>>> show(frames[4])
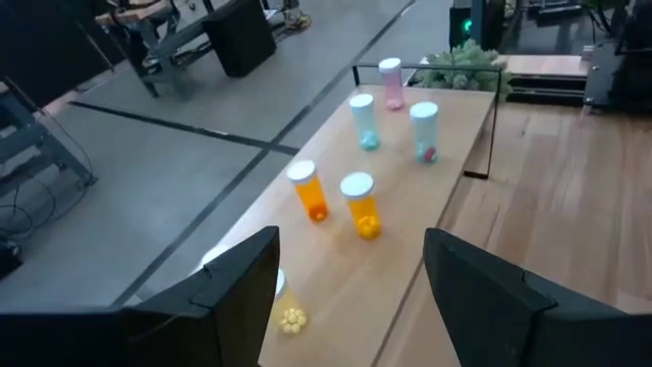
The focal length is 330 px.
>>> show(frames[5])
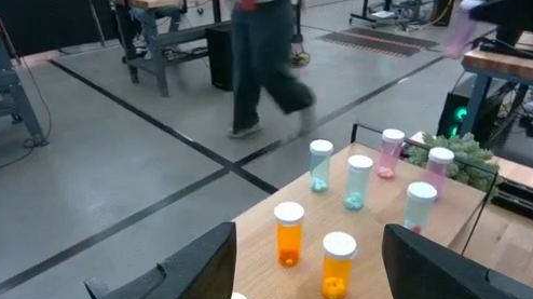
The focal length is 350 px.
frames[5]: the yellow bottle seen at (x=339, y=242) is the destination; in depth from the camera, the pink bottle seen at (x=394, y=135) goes closer
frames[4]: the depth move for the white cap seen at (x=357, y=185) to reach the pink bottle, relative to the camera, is farther
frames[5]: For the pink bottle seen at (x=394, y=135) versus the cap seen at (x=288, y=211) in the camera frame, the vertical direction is up.
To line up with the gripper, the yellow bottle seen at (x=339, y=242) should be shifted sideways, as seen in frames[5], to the left.
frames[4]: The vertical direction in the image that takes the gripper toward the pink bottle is up.
